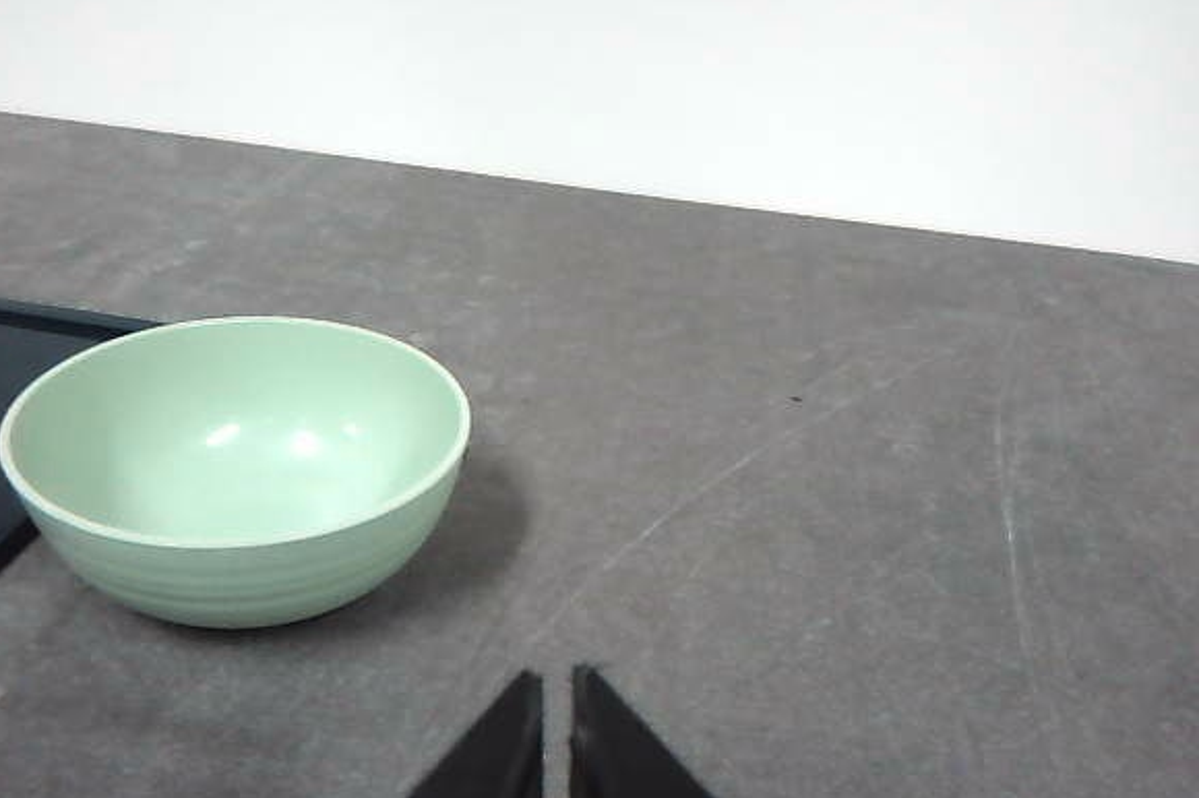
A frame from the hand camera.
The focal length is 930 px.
How broad is the green bowl at column 234, row 470? Give it in inches. Format: JSON
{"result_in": 4.8}

Estimate the camera's range to the green bowl at column 234, row 470. Give it in inches. Format: JSON
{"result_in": 14.0}

